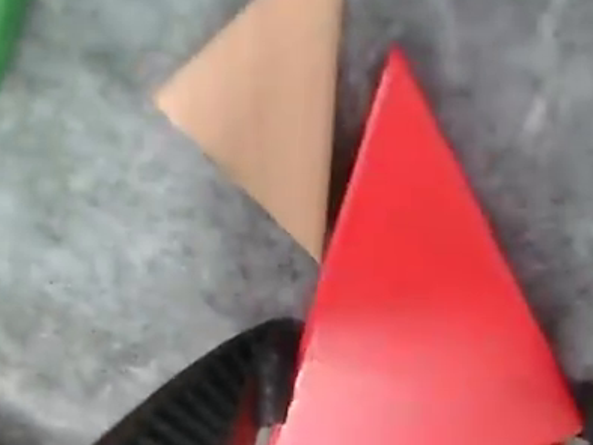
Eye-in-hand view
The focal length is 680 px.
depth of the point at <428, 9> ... 0.10 metres
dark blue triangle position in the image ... Not in this picture
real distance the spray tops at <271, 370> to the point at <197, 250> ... Not in frame
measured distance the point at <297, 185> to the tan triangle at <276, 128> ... 0.01 metres
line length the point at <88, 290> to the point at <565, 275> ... 0.08 metres
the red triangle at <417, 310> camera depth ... 0.11 metres
